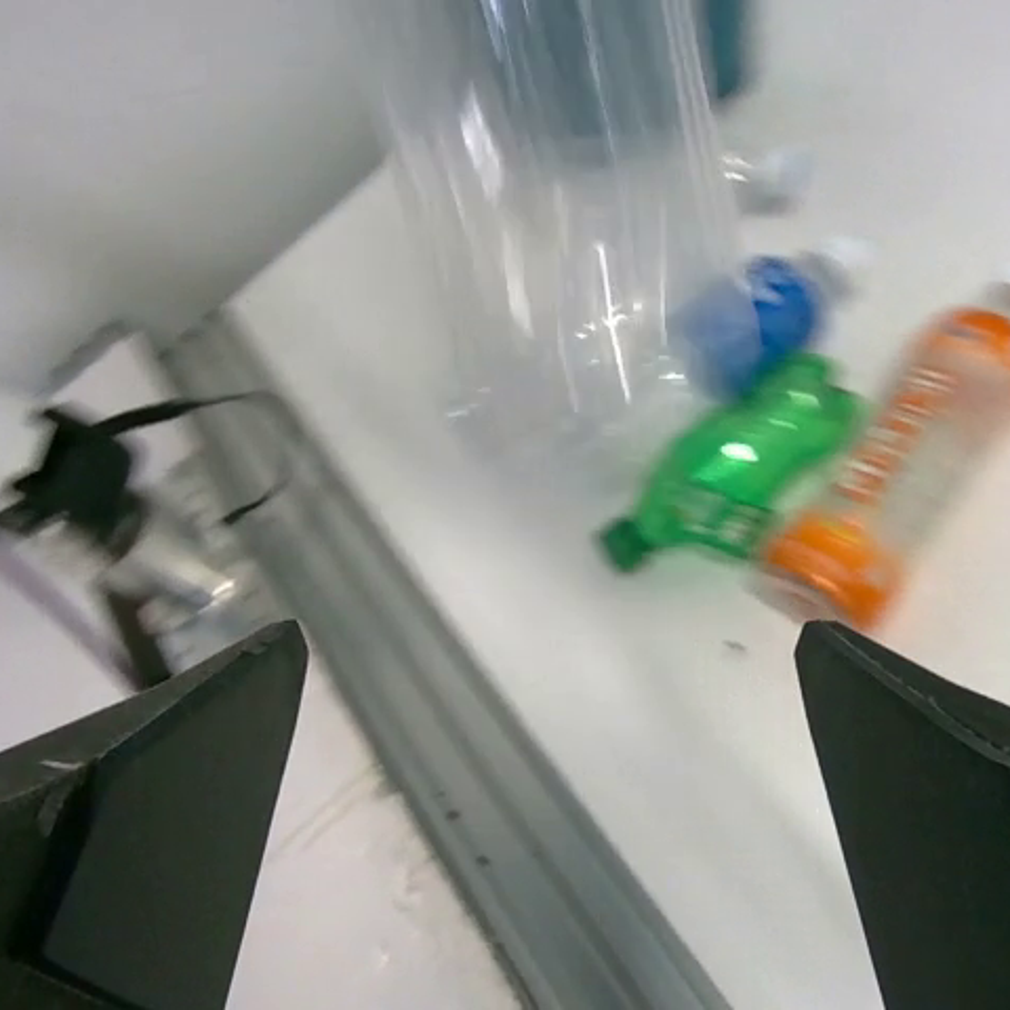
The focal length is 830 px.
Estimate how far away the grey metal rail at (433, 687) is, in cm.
51.1
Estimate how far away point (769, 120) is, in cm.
61.2
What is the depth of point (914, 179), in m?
0.540
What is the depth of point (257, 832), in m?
0.128
